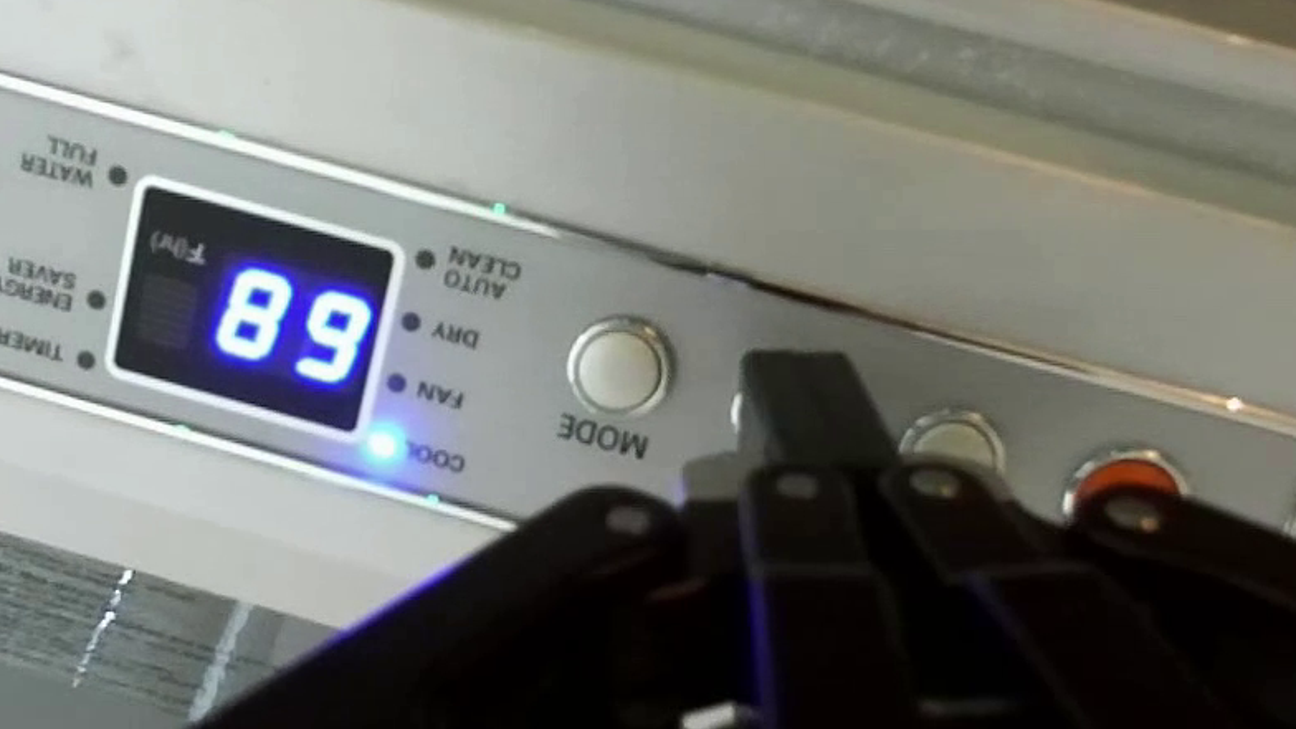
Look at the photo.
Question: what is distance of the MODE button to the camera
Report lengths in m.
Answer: 0.182 metres.

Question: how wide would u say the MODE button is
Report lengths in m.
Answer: 0.015 metres.

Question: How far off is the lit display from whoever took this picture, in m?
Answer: 0.187 metres.

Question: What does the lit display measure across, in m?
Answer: 0.041 metres.

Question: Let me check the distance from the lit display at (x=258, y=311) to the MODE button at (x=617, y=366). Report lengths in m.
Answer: 0.056 metres.

